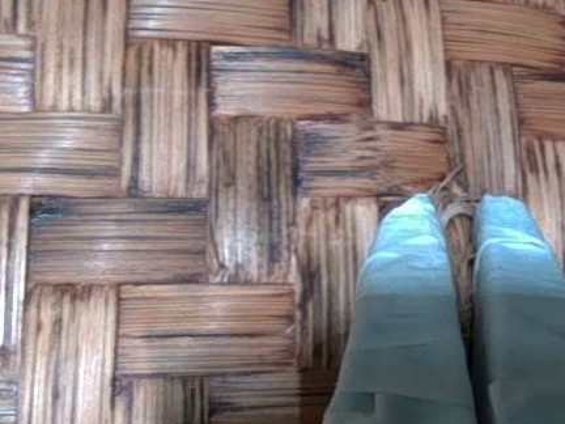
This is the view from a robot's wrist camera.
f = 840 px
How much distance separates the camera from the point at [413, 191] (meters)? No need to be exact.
about 0.16 m
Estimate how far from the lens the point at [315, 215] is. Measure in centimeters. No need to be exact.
about 16 cm
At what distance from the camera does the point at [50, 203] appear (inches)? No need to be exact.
about 6 in
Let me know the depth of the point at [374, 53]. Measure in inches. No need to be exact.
about 7 in
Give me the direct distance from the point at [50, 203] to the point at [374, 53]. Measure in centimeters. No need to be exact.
about 7 cm
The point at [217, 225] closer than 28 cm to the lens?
yes
